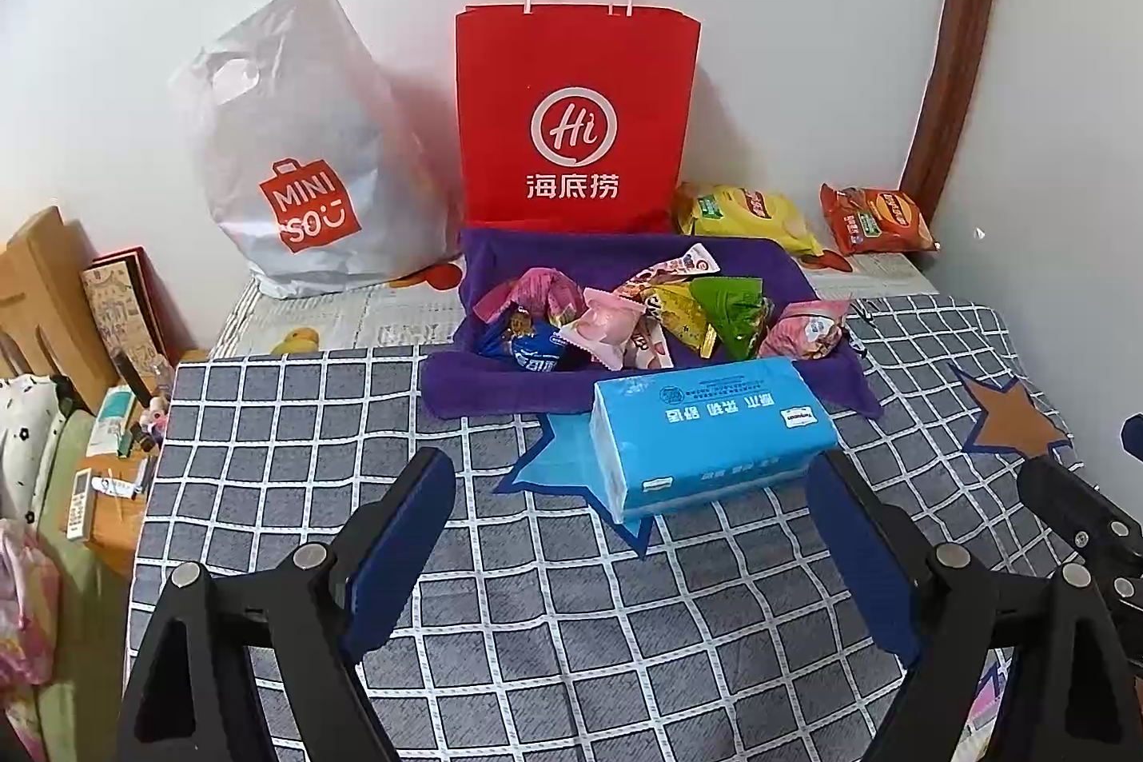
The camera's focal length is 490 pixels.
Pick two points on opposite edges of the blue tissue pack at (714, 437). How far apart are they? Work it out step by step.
Actual size ≈ 9.1 cm
Endpoints: (698, 368), (727, 493)
Size in the image = √((727 - 698)² + (493 - 368)²) = 128 px
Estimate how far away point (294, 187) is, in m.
0.379
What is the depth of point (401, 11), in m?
0.426
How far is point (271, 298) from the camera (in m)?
0.448
